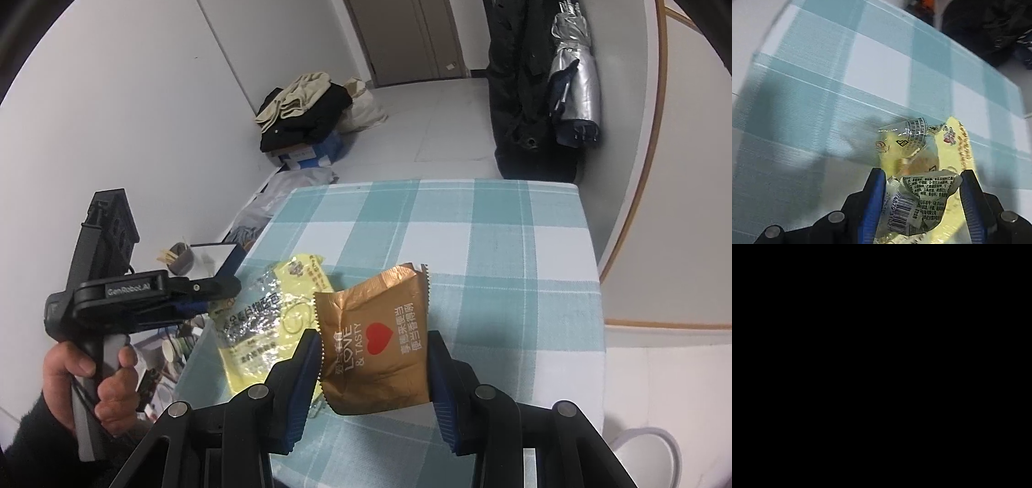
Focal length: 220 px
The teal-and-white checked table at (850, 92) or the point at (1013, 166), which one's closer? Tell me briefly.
The teal-and-white checked table at (850, 92), I think.
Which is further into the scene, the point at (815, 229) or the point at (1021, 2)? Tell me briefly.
Farther: the point at (1021, 2)
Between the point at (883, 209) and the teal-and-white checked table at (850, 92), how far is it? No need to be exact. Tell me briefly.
That's roughly 12 cm.
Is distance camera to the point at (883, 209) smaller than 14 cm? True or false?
true
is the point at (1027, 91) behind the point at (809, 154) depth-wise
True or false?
true
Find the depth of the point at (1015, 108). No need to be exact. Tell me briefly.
I'd estimate 35 cm.
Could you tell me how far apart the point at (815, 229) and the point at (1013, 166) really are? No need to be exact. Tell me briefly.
Straight line: 32 cm.
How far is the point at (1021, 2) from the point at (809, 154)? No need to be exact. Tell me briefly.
Roughly 49 cm in a straight line.
